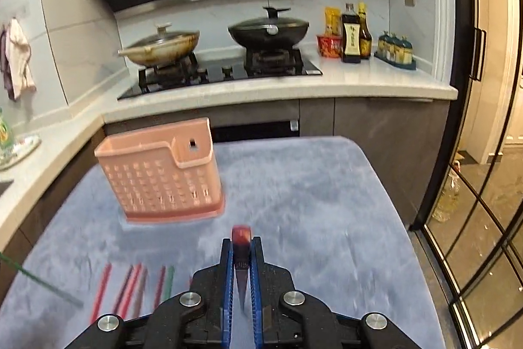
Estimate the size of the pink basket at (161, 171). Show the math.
Real size ≈ 16.1 cm
Edge pixels: (150, 127), (168, 221)
Size in pixels = √((168 - 150)² + (221 - 127)²) = 96 px
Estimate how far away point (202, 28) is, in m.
1.16
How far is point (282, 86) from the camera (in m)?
0.77
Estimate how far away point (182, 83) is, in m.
0.92
